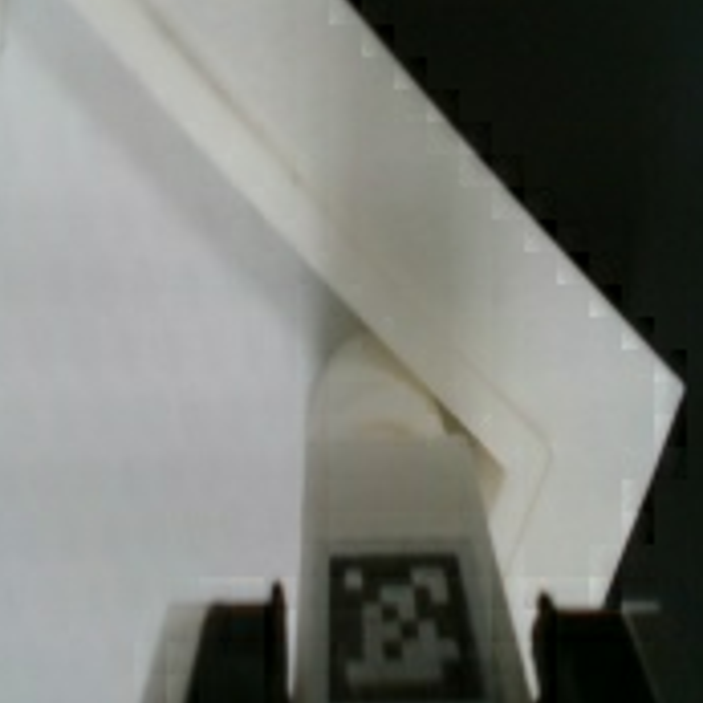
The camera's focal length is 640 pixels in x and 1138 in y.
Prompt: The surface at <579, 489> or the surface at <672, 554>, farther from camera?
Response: surface at <672, 554>

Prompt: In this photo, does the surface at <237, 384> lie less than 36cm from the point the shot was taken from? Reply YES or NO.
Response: YES.

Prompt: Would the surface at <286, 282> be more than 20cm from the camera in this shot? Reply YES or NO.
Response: NO.

